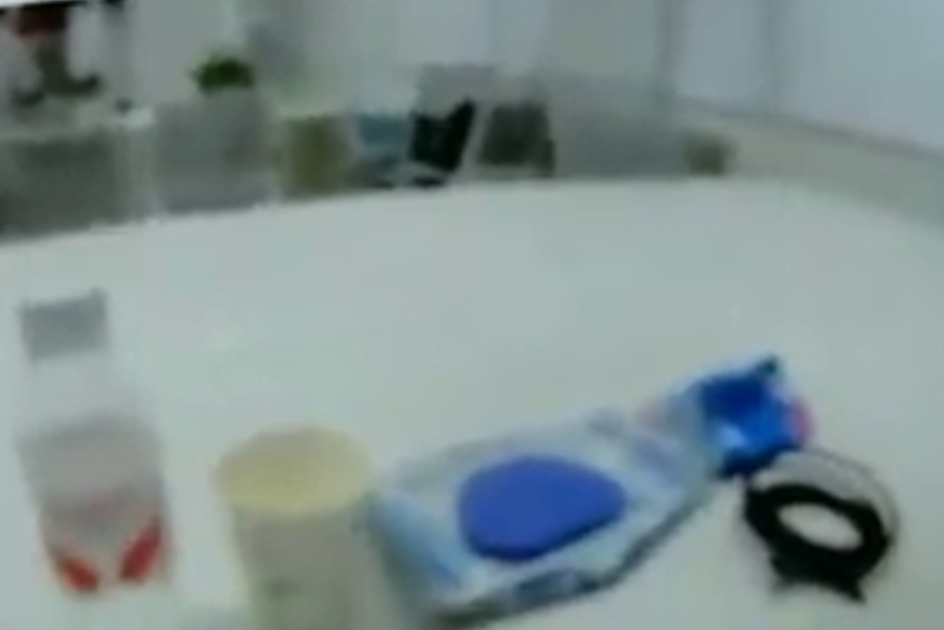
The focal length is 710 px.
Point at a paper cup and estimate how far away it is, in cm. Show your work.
Location: (296, 490)
Endpoints: (237, 555), (365, 517)
Span in pixels = √((365 − 237)² + (555 − 517)²) = 134 px
Real span ≈ 5.8 cm
Depth = focal length × real span / span in pixels = 710 × 5.8 / 134 = 30.7 cm
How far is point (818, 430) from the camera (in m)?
0.499
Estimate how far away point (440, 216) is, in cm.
116.9
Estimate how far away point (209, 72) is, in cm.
346.4
